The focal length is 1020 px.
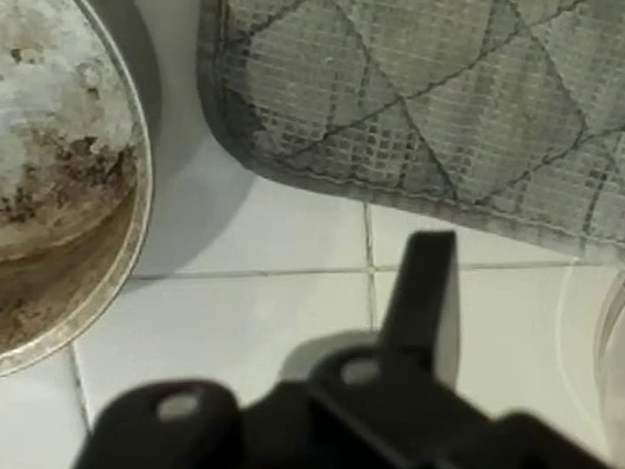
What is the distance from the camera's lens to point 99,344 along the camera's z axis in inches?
16.35

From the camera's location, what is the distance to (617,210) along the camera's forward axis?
0.361m

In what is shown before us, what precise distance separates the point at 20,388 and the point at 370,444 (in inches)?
13.43

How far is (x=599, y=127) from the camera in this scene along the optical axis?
348mm

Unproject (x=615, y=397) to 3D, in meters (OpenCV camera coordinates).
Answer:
(0.115, 0.063, 0.384)

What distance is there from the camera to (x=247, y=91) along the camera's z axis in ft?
1.172

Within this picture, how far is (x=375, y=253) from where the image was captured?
386 millimetres

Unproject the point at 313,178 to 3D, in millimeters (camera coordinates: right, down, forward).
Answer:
(1, -20, 371)

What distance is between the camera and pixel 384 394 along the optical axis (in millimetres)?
114

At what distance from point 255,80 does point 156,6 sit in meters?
0.039

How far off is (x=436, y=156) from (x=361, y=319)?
0.245 ft

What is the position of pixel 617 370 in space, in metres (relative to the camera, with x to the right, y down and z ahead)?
(0.115, 0.053, 0.380)

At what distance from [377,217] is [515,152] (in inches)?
2.25

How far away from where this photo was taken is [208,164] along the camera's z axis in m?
0.376

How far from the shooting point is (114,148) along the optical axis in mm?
374

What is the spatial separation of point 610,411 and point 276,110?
0.562 feet

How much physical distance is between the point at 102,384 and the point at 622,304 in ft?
0.657

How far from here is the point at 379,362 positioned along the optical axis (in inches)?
4.71
